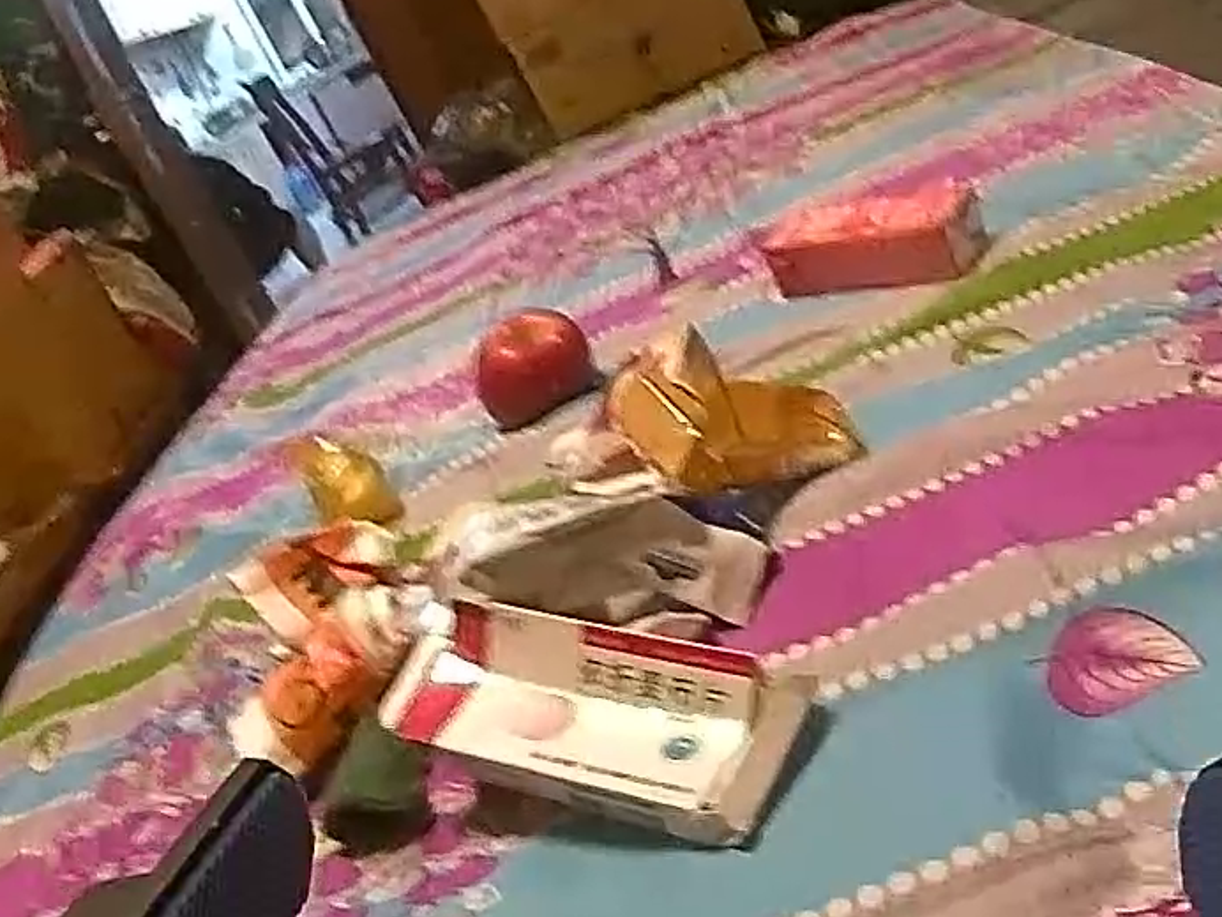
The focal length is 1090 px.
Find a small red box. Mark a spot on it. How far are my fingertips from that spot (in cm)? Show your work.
Where the fingertips would meet: at (753, 754), depth: about 12.9 cm
Small red box: at (908, 237), depth: about 62.3 cm
Ahead = object depth - fingertip depth = 62.3 - 12.9 = 49.4 cm
Right of the fingertips: about 9.5 cm
Down from the fingertips: about -16.4 cm
Straight-line distance = sqrt(ahead^2 + right^2 + down^2) = sqrt(49.4^2 + 9.5^2 + (-16.4)^2) = 52.9 cm
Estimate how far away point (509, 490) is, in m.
0.620
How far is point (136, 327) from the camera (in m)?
1.874
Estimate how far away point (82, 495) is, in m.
1.513
